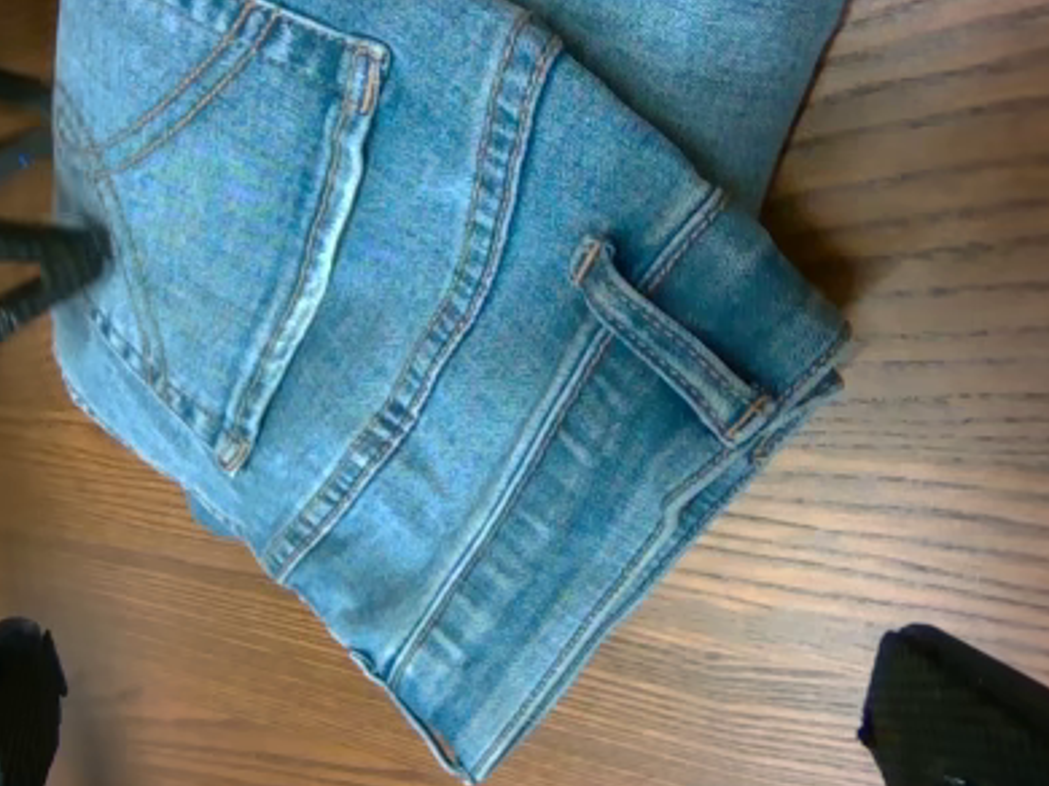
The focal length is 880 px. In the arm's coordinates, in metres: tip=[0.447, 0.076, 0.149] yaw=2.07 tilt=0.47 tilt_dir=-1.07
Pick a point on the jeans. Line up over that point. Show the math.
Jeans: at (445, 273)
Going straight down, the gripper lands at: (698, 328)
Error right in the picture: about -0.061 m
Error up in the picture: about 0.000 m
Picture right, in the arm's axes = (cos(yaw), sin(yaw)) = (cos(2.07), sin(2.07)) = (-0.479, 0.878)
Picture up, in the arm's axes = (-sin(yaw), cos(yaw)) = (-0.878, -0.479)
Move = error right * picture right + error up * picture up = -0.061 * (-0.479, 0.878) + 0.000 * (-0.878, -0.479) = (0.029, -0.054) m
Goal = tip + move = (0.447, 0.076) + (0.029, -0.054) = (0.476, 0.022) m
Distance to move = sqrt(0.029^2 + (-0.054)^2) = 0.061 m
Lined up before the move (within 0.02 m)? 0.061 >= 0.02, so no
